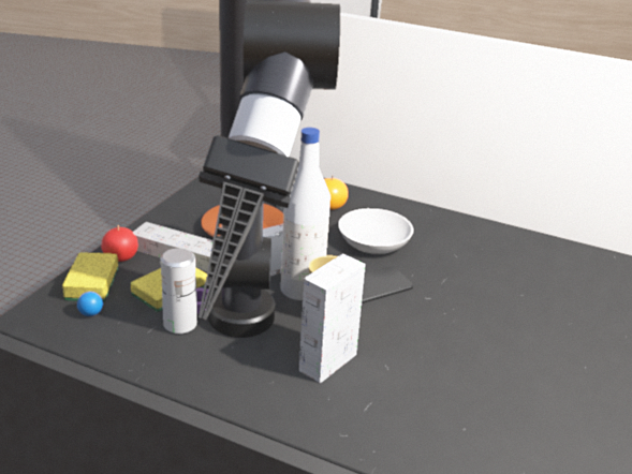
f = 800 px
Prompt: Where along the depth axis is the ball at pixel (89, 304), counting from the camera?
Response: 1.29 m

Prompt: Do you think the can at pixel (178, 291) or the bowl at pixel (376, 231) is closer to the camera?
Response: the can

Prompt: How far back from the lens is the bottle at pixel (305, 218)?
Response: 1.30 m

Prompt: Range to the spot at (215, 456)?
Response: 0.82 m

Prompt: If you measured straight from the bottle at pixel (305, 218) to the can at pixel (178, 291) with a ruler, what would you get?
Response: 0.24 m

